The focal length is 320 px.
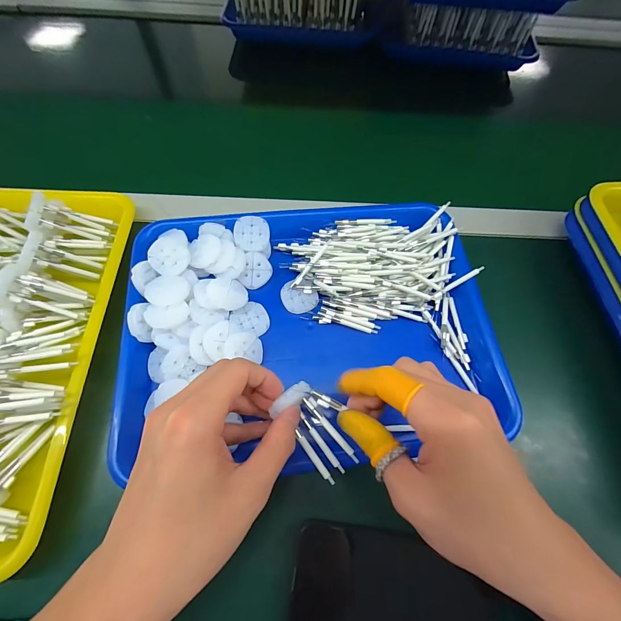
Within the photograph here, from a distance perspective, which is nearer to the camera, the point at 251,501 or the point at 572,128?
the point at 251,501

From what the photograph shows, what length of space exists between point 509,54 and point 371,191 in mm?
366

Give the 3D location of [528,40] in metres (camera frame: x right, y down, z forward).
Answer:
(0.328, -0.405, 0.479)

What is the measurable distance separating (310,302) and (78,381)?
0.207m

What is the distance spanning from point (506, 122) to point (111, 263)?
6.534ft

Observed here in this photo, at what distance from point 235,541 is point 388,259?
0.257m

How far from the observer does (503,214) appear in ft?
1.327

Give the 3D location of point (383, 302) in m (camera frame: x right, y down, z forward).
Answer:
(0.070, -0.007, 0.310)

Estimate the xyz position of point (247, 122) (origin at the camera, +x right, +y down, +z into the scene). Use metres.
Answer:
(-0.141, -0.417, 0.708)

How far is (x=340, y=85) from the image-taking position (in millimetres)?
580

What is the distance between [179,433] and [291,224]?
234mm

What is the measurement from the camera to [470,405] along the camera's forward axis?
171 mm

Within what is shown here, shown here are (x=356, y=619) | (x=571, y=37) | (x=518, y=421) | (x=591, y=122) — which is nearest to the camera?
(x=518, y=421)

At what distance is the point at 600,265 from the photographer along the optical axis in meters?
0.318

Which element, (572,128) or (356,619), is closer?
(356,619)

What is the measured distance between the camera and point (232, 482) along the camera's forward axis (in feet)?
0.577

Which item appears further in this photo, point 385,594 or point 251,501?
point 385,594

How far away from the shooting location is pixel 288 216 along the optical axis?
33.1cm

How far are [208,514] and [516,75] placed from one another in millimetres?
1990

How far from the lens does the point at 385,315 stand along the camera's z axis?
0.310m

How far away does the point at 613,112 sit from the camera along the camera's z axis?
1.236m

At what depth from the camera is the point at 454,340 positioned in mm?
310

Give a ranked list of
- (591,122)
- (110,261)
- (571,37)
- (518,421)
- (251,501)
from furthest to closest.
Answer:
(591,122)
(571,37)
(110,261)
(518,421)
(251,501)
